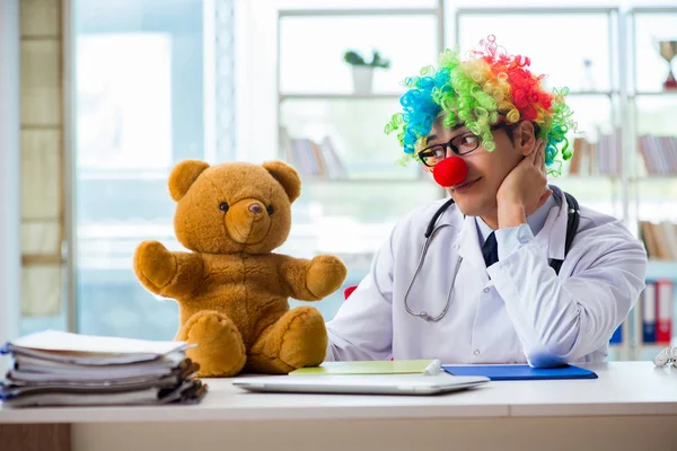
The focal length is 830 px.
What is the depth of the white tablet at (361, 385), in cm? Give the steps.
Edges: (236, 387), (486, 383)
True size ≈ 35.4 cm
Size in pixels = √((486 - 236)² + (387 - 383)²) = 250 px
Depth = focal length × true size / size in pixels = 830 × 35.4 / 250 = 117.5 cm
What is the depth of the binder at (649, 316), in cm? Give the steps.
Edges: (648, 282), (648, 343)
True size ≈ 28.9 cm
Size in pixels = 343 - 282 = 61 px
Depth = focal length × true size / size in pixels = 830 × 28.9 / 61 = 393.2 cm
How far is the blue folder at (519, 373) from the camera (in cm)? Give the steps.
Edges: (446, 372), (594, 372)
True size ≈ 24.9 cm
Size in pixels = 594 - 446 = 148 px
Depth = focal length × true size / size in pixels = 830 × 24.9 / 148 = 139.6 cm
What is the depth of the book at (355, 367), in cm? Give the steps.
Edges: (297, 369), (440, 367)
True size ≈ 23.5 cm
Size in pixels = √((440 - 297)² + (369 - 367)²) = 143 px
Depth = focal length × true size / size in pixels = 830 × 23.5 / 143 = 136.4 cm
